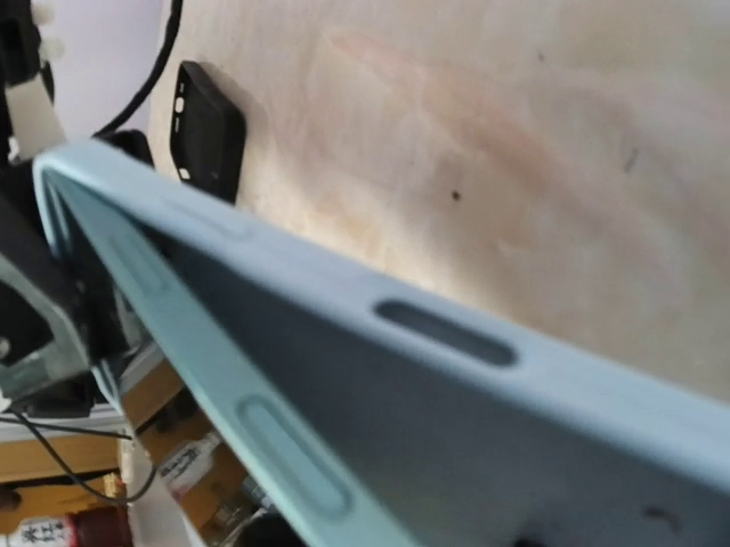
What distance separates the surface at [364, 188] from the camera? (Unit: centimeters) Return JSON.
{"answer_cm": 20.5}
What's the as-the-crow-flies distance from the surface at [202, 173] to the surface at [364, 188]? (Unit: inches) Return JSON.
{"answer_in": 8.1}
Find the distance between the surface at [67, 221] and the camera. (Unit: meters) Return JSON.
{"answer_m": 0.112}
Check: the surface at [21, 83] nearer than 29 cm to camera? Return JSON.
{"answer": true}
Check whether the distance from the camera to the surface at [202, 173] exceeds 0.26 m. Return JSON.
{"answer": true}
